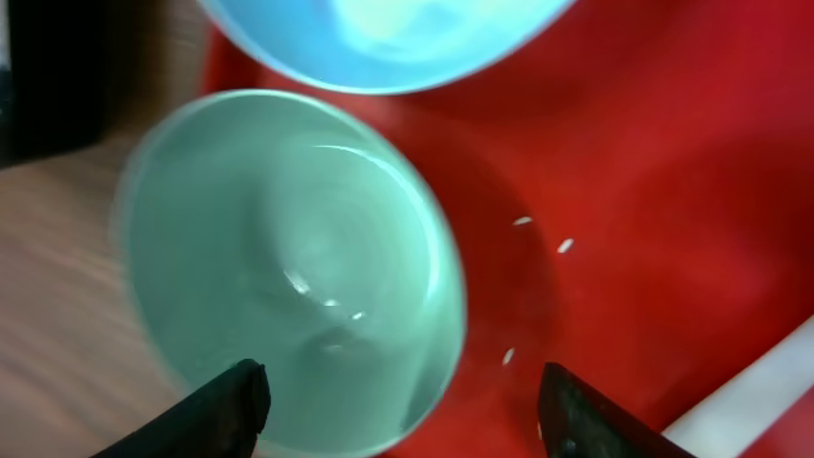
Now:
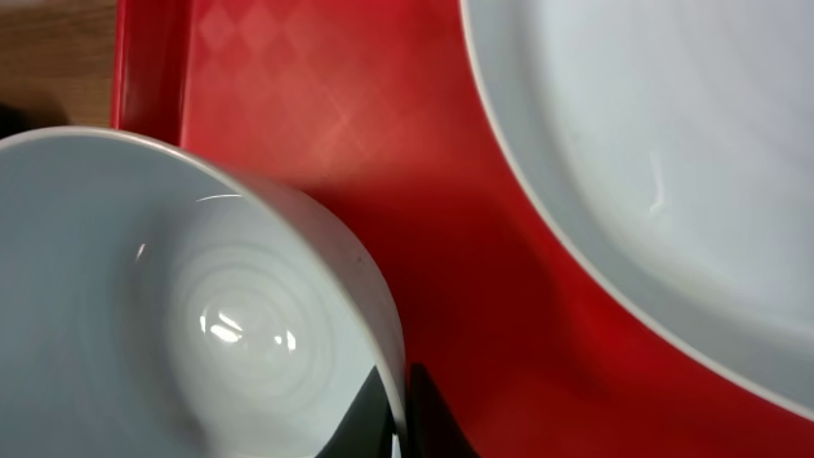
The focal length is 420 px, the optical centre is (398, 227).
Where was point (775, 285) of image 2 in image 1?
out of view
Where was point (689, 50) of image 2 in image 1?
out of view
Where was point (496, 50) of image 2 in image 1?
out of view
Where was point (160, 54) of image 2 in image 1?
out of view
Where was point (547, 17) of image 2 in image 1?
out of view
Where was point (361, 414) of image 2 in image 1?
on the gripper
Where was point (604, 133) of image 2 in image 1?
out of view
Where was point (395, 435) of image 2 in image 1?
on the gripper
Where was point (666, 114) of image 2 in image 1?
out of view
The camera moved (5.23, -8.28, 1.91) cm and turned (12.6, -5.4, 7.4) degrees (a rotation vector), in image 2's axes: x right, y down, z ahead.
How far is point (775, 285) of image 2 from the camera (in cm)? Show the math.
Same point in image 1: out of view, so can't triangulate
Depth by eye ≈ 8.2 cm
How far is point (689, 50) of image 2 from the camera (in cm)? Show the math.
Same point in image 1: out of view, so can't triangulate
Depth by eye ≈ 8.5 cm
